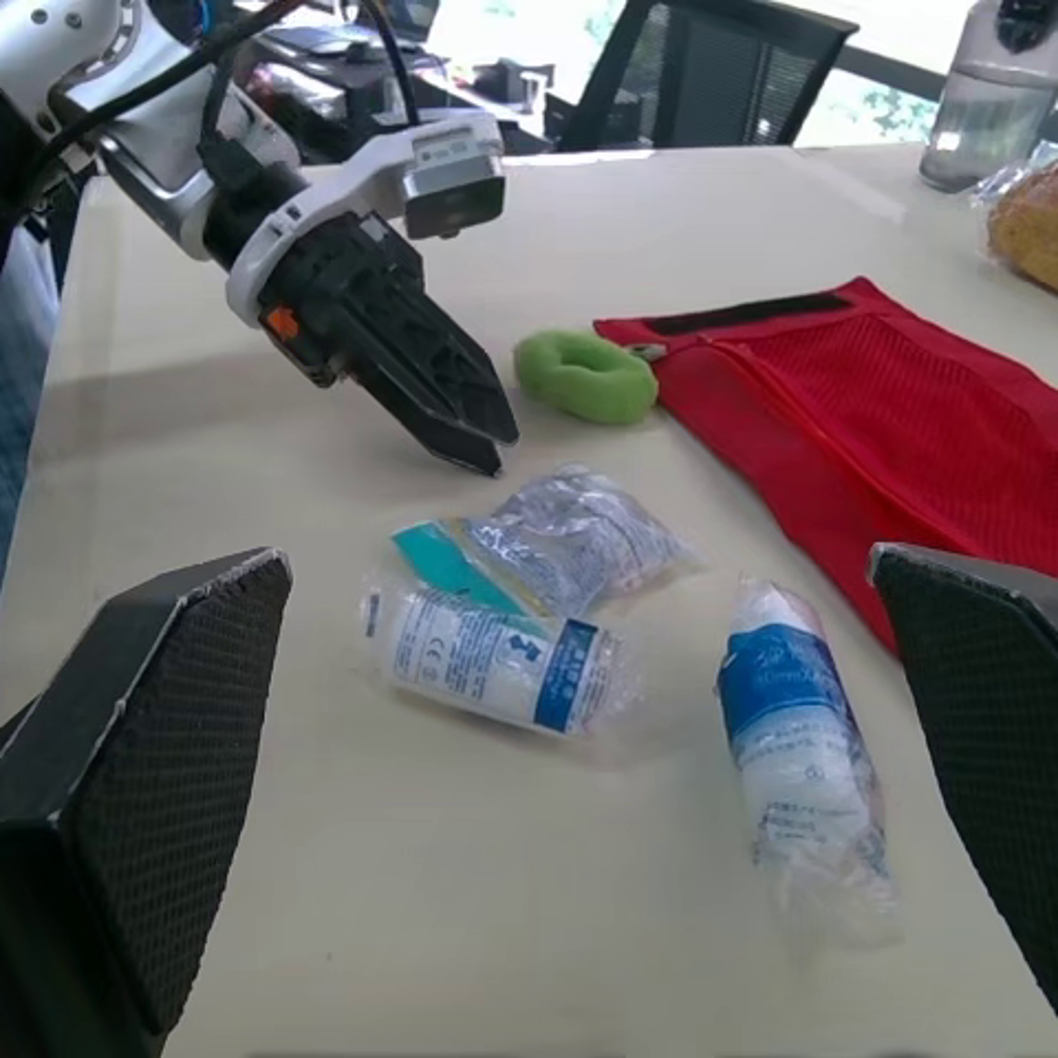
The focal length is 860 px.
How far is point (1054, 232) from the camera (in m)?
0.560
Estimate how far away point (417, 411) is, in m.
0.346
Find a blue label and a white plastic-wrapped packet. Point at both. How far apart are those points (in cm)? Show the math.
Blue label: at (776, 666), depth: about 25.1 cm
White plastic-wrapped packet: at (790, 726), depth: about 23.5 cm
Offset across the image: about 1.4 cm
Depth offset = 25.1 - 23.5 = 1.6 cm
Total distance = sqrt(offset across the image^2 + depth offset^2) = sqrt(1.4^2 + 1.6^2) = 2.1 cm
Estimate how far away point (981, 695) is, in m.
0.080
